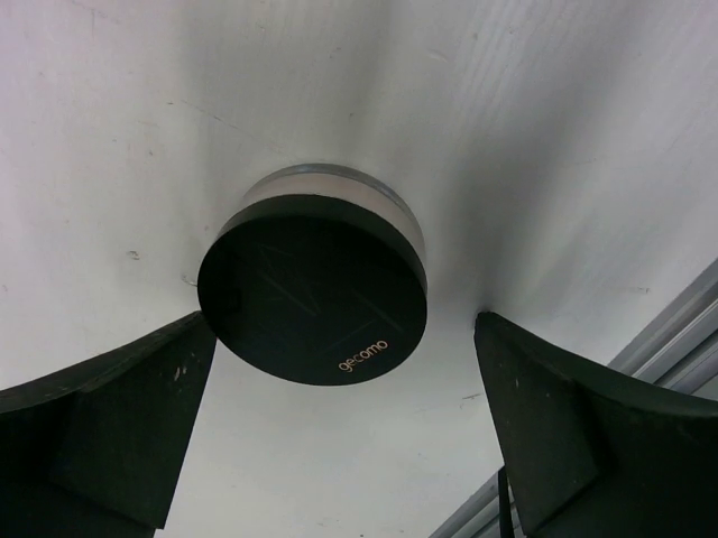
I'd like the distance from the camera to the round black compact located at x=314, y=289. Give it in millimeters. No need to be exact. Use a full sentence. From where the picture was taken, the round black compact located at x=314, y=289 is about 115 mm away.
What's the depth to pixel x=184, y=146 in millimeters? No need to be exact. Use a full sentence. Looking through the camera, pixel x=184, y=146 is about 121 mm away.
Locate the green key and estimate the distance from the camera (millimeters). This image doesn't seem to have a green key in it.
